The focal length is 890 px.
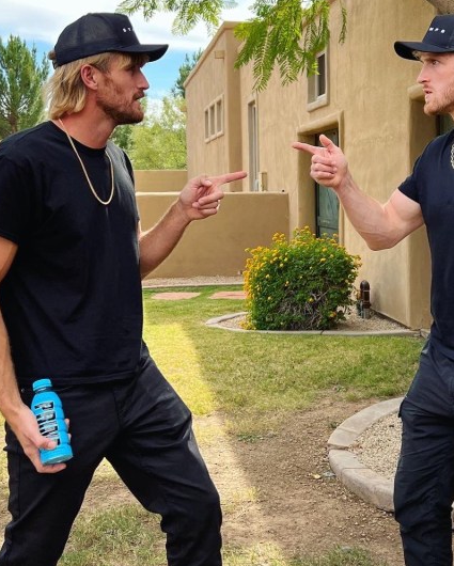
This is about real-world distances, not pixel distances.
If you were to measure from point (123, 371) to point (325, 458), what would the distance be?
123 inches

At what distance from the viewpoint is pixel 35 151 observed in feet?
8.40

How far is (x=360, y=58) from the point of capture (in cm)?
1167

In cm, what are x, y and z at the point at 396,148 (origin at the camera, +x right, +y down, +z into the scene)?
(196, -155, 1029)

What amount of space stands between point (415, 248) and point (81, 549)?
21.9 feet

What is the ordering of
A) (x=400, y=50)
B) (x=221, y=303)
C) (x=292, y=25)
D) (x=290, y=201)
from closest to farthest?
(x=400, y=50) → (x=292, y=25) → (x=221, y=303) → (x=290, y=201)

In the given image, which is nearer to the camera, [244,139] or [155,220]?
[155,220]

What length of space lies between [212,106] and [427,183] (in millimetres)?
22715

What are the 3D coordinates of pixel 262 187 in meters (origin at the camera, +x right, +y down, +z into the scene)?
(0.76, -2.03, 19.15)

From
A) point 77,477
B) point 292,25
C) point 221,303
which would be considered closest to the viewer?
point 77,477

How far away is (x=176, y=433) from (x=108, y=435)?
9.1 inches

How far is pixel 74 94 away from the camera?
2.70 meters

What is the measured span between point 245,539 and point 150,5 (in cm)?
452

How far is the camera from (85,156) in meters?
2.70

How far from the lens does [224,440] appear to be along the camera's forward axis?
6.07m

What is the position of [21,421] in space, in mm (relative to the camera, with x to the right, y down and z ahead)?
(-567, 385, 2497)

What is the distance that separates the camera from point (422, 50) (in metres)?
2.84

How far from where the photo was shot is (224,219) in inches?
673

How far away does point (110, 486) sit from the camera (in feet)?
17.1

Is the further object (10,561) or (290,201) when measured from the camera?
(290,201)

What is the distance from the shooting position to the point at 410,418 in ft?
9.63

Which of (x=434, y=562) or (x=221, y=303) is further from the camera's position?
(x=221, y=303)

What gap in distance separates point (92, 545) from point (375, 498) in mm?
1498
